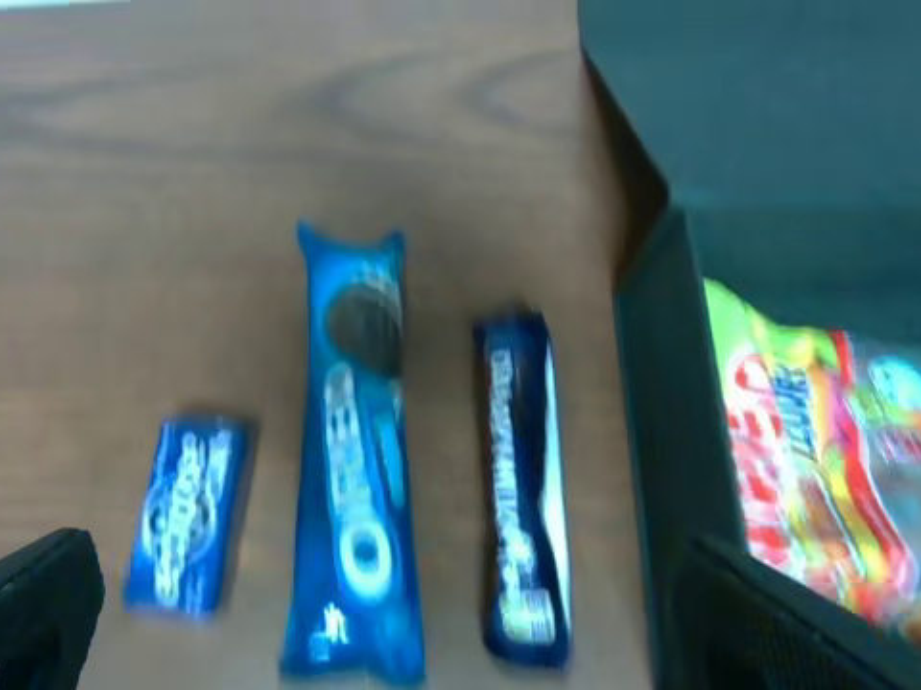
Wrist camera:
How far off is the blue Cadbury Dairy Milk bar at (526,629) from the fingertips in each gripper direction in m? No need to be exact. 0.05 m right; 0.12 m down; 0.09 m forward
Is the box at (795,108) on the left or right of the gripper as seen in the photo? Right
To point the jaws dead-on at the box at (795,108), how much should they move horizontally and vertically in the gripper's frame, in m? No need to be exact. 0.19 m right; 0.05 m up
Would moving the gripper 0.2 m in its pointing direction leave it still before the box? Yes
